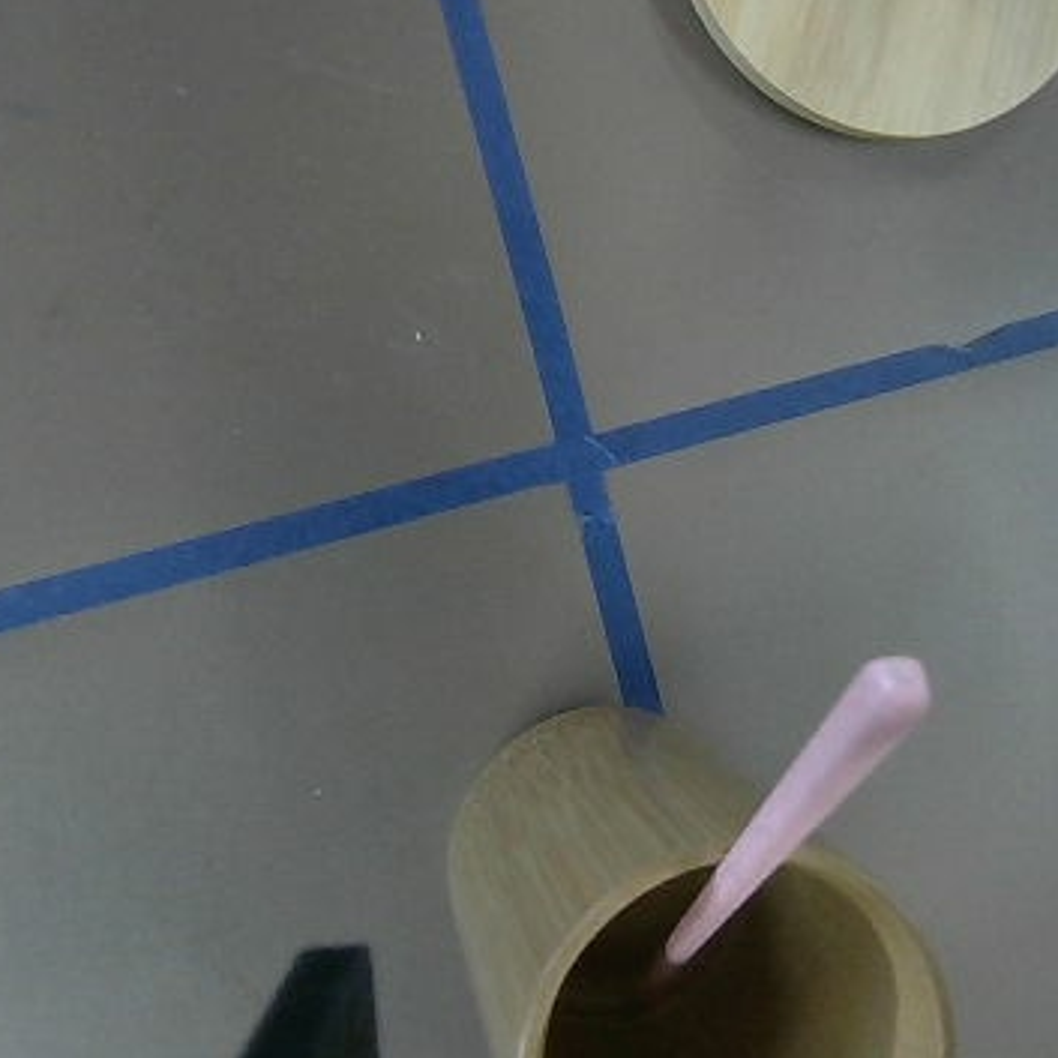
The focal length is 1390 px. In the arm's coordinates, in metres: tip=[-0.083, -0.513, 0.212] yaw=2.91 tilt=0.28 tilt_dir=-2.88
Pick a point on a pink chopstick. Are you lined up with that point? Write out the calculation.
Pink chopstick: pixel (798, 831)
Where the gripper would land: (572, 751)
Error right in the image ≈ 0.016 m
Error up in the image ≈ 0.006 m, after correcting for the viewing angle (in raw pixels, the point is below the landing spot)
Image right, in the arm's axes = (cos(yaw), sin(yaw)) = (cos(2.91), sin(2.91)) = (-0.973, 0.230)
Image up, in the arm's axes = (-sin(yaw), cos(yaw)) = (-0.230, -0.973)
Move = error right · image right + error up · image up = 0.016 · (-0.973, 0.230) + 0.006 · (-0.230, -0.973) = (-0.017, -0.002) m
Target = tip + move = (-0.083, -0.513) + (-0.017, -0.002) = (-0.100, -0.515) m
Distance to move = √((-0.017)² + (-0.002)²) = 0.017 m
Lined up (within 0.02 m)? 0.017 < 0.02, so yes
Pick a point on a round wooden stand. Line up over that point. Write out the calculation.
Round wooden stand: pixel (897, 16)
Where the gripper would land: (572, 751)
Error right in the image ≈ 0.095 m
Error up in the image ≈ 0.186 m
Image right, in the arm's axes = (cos(yaw), sin(yaw)) = (cos(2.91), sin(2.91)) = (-0.973, 0.230)
Image up, in the arm's axes = (-sin(yaw), cos(yaw)) = (-0.230, -0.973)
Move = error right · image right + error up · image up = 0.095 · (-0.973, 0.230) + 0.186 · (-0.230, -0.973) = (-0.135, -0.159) m
Target = tip + move = (-0.083, -0.513) + (-0.135, -0.159) = (-0.218, -0.672) m
Distance to move = √((-0.135)² + (-0.159)²) = 0.209 m
Lined up already (within 0.02 m)? 0.209 ≥ 0.02, so no
